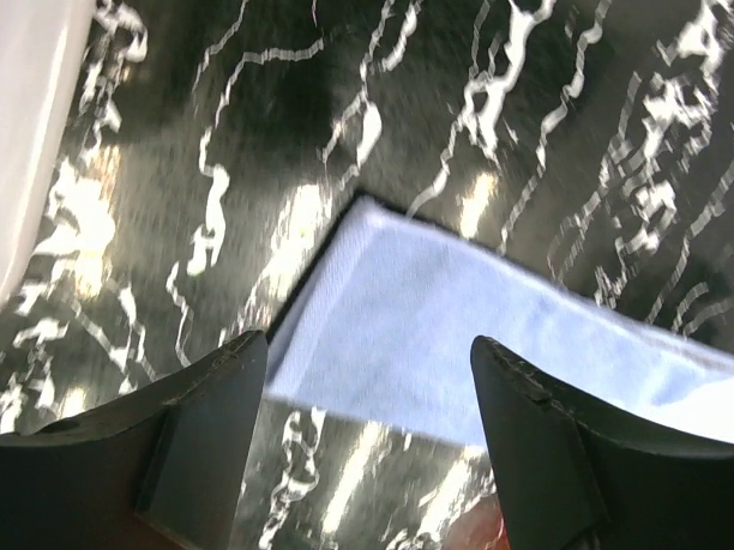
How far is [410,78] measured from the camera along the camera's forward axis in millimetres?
207

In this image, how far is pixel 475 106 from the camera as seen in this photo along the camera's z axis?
0.22 m

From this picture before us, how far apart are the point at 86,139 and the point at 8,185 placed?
0.04 metres

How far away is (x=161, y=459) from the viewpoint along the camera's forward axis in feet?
0.24

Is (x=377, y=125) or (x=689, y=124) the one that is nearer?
(x=377, y=125)

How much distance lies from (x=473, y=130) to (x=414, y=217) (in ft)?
0.17

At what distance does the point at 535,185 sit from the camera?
0.810 ft

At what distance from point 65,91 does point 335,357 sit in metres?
0.17

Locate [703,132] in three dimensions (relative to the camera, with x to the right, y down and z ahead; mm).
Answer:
(188, -80, 257)

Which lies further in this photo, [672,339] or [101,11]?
[672,339]

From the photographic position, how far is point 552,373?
12.11 inches

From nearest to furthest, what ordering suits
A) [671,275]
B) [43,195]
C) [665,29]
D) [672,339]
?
[43,195] < [665,29] < [671,275] < [672,339]

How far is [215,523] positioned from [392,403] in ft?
0.63

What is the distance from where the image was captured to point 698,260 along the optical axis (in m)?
0.30

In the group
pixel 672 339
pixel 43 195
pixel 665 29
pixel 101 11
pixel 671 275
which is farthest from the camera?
pixel 672 339

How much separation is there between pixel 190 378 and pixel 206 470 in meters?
0.02

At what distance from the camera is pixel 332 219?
230 millimetres

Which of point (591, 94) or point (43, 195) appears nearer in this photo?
point (43, 195)

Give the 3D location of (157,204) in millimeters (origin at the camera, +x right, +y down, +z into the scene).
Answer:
(-92, -31, 207)

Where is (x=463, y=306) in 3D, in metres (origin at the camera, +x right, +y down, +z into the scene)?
(0.056, 0.018, 0.271)

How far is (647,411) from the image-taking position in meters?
0.36

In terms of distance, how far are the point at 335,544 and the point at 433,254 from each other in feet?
0.82

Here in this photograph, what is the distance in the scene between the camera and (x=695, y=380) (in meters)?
0.36
